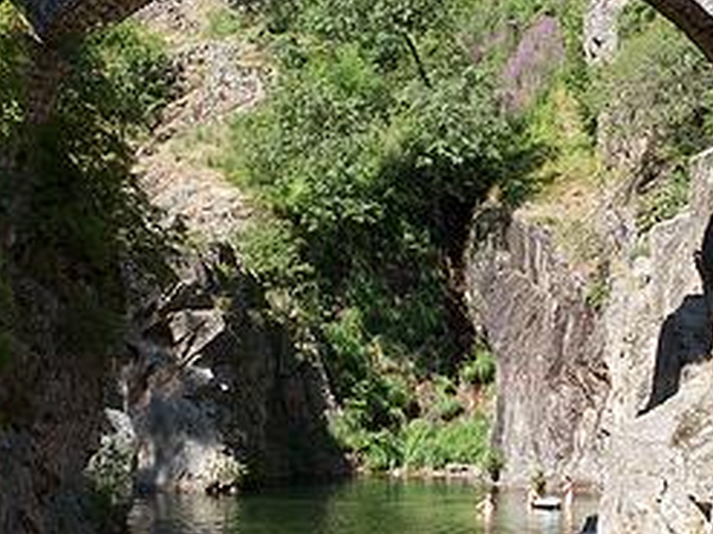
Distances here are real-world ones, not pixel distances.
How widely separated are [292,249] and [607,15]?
1112 centimetres

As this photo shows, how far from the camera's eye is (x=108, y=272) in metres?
22.2

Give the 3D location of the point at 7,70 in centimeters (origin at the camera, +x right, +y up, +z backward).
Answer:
(-233, 131, -1145)

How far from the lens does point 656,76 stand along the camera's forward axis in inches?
1568

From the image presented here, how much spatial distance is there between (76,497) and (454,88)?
22.1 m

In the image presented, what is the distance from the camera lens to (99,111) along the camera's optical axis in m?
21.8

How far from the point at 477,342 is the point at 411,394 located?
2.43 meters

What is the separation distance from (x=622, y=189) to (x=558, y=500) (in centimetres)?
937

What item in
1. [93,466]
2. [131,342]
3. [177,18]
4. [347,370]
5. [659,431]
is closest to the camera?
[659,431]

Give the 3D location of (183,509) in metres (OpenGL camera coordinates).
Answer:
(-3.62, -5.09, -35.25)

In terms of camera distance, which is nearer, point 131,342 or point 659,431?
point 659,431

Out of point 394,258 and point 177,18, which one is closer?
point 394,258

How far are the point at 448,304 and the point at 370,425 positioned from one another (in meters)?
4.34

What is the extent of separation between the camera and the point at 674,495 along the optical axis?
17100 millimetres

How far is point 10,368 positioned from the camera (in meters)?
15.8

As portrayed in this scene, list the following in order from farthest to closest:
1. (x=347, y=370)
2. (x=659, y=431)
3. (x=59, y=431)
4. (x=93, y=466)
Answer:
(x=347, y=370) > (x=93, y=466) > (x=59, y=431) > (x=659, y=431)

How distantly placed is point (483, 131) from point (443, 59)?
5214mm

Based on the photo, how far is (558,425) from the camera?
39869 mm

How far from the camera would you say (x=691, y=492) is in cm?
1678

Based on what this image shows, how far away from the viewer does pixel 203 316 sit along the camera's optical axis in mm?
39770

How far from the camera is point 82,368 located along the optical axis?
73.7 feet

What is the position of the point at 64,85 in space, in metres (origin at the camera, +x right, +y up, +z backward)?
(-3.61, 2.25, -21.19)

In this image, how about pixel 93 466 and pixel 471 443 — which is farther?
pixel 471 443
